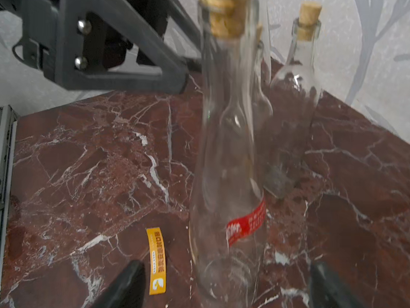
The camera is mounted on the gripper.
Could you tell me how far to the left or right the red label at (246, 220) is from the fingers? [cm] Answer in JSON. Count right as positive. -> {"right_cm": 1.4}
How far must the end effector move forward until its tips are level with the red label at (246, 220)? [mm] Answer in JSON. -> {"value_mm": 75}
